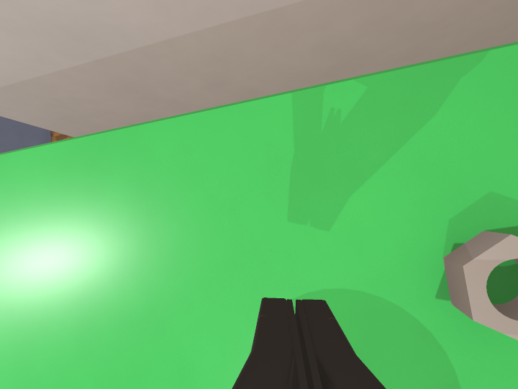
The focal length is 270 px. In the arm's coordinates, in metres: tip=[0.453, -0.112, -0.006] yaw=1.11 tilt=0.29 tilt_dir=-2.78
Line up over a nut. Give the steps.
Nut: pixel (473, 276)
Going straight down, the gripper lands at: (303, 288)
Error right in the image ≈ 0.060 m
Error up in the image ≈ 0.015 m
Image right, in the arm's axes = (cos(yaw), sin(yaw)) = (cos(1.11), sin(1.11)) = (0.445, 0.896)
Image up, in the arm's axes = (-sin(yaw), cos(yaw)) = (-0.896, 0.445)
Move = error right · image right + error up · image up = 0.060 · (0.445, 0.896) + 0.015 · (-0.896, 0.445) = (0.013, 0.060) m
Target = tip + move = (0.453, -0.112) + (0.013, 0.060) = (0.466, -0.052) m
Distance to move = √(0.013² + 0.060²) = 0.061 m
Lined up to begin with (within 0.02 m)? 0.061 ≥ 0.02, so no
